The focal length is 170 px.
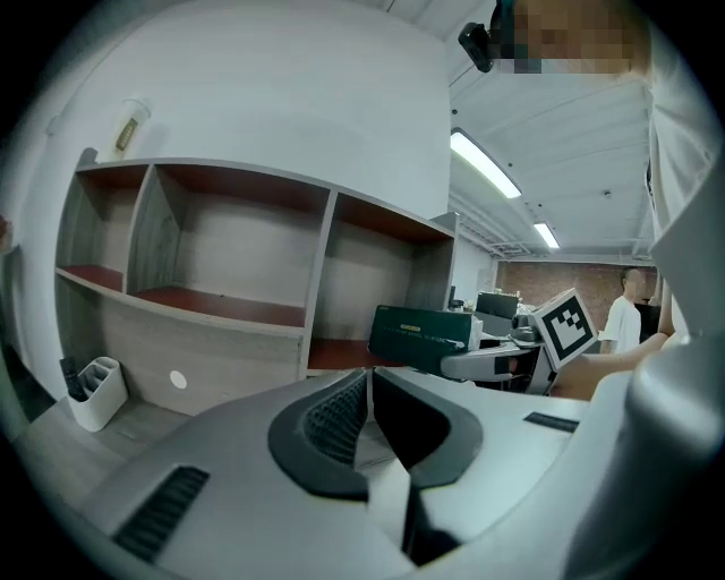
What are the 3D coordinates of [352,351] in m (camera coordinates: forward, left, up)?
(0.337, 0.024, -0.131)

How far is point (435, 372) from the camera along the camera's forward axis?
0.618 ft

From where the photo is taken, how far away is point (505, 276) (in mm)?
3842

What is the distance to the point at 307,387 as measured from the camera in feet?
0.25

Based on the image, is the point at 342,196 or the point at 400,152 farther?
the point at 400,152

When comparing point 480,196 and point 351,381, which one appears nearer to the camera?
point 351,381

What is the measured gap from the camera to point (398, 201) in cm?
41.0

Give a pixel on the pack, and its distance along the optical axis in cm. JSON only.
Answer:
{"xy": [421, 334], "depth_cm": 22.0}

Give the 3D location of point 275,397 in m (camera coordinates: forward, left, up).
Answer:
(0.067, 0.041, -0.051)

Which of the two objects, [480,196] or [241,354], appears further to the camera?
[480,196]

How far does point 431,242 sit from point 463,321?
25.3cm

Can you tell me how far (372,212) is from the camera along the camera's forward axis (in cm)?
28.9

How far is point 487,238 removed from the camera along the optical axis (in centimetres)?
374.1

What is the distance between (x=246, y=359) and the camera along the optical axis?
1.042 ft

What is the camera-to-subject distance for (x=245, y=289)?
0.31 m

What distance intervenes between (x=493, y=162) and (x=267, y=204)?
1902 mm

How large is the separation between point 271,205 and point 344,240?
17.6 centimetres

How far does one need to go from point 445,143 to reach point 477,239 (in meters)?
4.18
